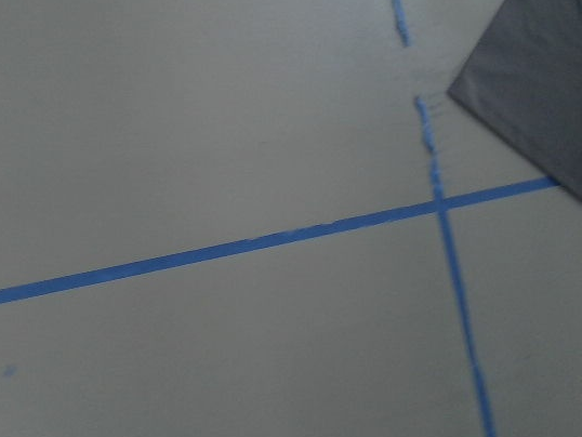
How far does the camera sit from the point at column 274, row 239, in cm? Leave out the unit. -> 40.8
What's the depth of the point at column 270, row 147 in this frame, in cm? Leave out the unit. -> 41.4
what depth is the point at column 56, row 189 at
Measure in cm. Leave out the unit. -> 37.3
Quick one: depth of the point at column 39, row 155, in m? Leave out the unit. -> 0.372
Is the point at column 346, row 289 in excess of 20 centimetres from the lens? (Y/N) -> Y
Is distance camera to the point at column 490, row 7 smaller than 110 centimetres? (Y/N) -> Y
